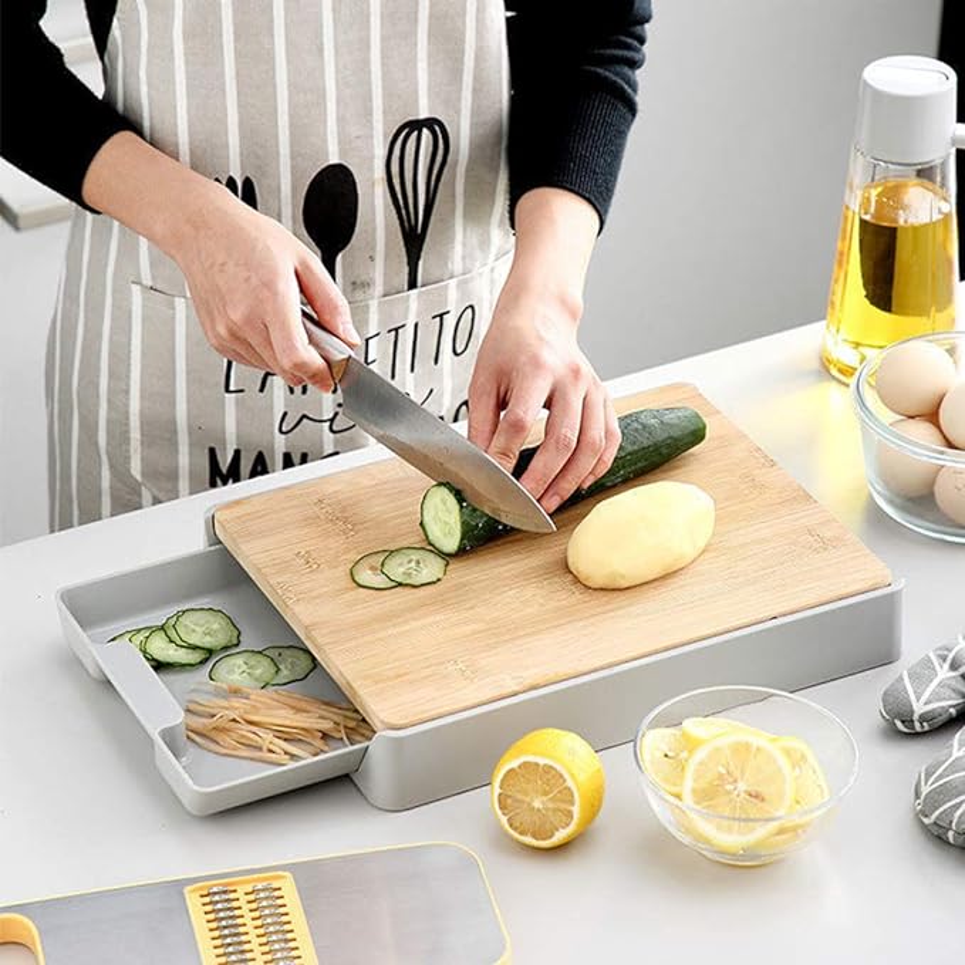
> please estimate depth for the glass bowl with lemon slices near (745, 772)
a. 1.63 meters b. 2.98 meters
a.
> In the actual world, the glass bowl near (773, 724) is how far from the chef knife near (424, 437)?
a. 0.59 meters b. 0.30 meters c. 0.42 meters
b.
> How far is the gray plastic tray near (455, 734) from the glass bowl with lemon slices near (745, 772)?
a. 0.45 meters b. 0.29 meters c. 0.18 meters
c.
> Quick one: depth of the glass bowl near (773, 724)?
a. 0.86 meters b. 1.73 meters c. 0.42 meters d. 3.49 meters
b.
